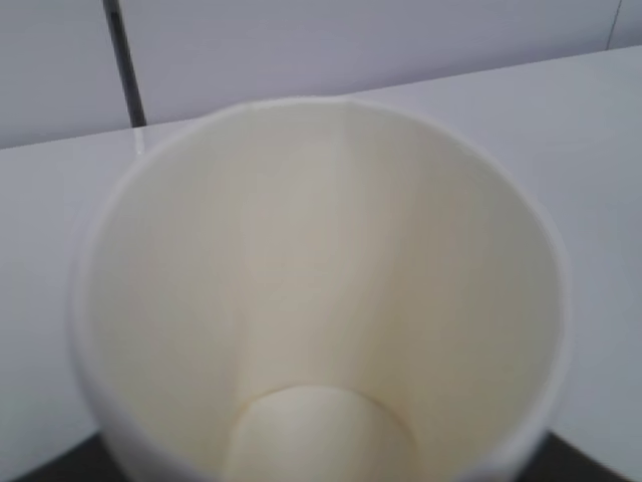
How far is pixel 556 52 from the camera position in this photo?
0.40 metres

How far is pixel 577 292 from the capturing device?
171 millimetres

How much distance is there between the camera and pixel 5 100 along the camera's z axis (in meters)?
0.26

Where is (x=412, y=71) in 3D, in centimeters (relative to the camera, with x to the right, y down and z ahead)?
(6.4, -10.7, 34.6)

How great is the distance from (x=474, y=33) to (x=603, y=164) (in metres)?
0.15

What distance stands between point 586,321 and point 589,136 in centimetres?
15.1

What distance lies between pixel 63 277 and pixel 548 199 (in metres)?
0.20

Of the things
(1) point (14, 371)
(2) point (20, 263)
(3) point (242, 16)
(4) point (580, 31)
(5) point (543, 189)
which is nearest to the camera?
(1) point (14, 371)

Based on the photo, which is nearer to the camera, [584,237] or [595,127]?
[584,237]

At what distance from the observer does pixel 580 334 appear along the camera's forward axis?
0.15 metres

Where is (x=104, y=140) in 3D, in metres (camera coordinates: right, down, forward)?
(-0.117, -0.046, 0.270)

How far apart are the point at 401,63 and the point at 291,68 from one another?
0.08 m

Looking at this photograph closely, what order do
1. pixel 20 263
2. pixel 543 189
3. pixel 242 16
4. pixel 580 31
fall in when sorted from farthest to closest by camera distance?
pixel 580 31 > pixel 242 16 > pixel 543 189 > pixel 20 263

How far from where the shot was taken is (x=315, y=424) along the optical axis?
0.14 metres

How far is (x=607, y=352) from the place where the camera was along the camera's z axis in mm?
150

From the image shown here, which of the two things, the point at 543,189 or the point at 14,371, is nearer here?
the point at 14,371

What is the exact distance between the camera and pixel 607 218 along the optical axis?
208 mm

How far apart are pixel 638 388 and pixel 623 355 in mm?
11

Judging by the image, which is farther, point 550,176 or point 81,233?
point 550,176

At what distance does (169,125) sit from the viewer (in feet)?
0.94

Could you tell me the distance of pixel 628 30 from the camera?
1.358ft

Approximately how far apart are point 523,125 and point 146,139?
212 millimetres

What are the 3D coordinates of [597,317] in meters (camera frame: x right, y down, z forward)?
(0.090, 0.030, 0.161)
